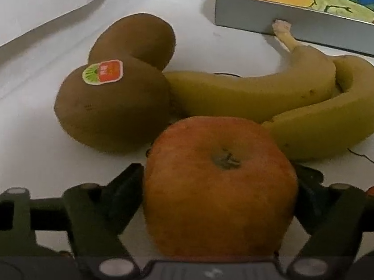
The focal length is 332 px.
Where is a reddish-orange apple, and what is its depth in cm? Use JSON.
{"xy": [217, 210], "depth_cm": 10.0}
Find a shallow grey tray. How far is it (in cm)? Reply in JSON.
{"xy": [344, 32], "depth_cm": 31.5}
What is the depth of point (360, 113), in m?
0.20
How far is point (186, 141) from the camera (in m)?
0.12
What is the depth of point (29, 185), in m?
0.15
